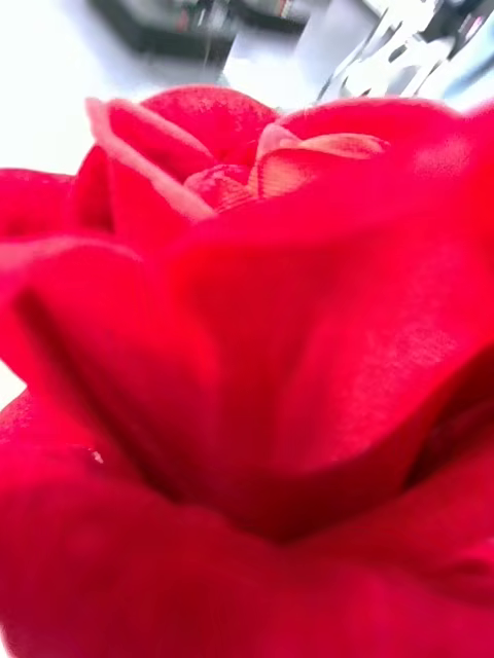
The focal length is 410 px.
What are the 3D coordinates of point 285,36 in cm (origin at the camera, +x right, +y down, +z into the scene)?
(33.3, -240.2, 326.4)

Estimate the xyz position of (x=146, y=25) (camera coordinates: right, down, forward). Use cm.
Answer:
(-52.9, -164.7, 215.3)

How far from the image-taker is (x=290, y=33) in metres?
3.333

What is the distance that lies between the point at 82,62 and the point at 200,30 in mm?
792

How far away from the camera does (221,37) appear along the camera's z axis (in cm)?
241.1

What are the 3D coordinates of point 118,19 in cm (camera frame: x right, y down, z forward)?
(-68.9, -170.4, 218.3)

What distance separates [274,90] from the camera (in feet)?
8.684

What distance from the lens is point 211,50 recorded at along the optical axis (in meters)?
2.430

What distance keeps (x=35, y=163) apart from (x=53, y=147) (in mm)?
122

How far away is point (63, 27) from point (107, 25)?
307 mm

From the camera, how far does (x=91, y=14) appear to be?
2.202m

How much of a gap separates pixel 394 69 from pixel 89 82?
141.9 centimetres

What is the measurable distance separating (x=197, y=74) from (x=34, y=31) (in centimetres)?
87.2

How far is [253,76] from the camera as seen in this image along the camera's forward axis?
255.5 cm

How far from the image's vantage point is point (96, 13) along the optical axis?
7.323 ft

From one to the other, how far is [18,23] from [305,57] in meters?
2.167

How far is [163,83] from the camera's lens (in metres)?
2.173

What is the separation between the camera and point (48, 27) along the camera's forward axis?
197.6cm
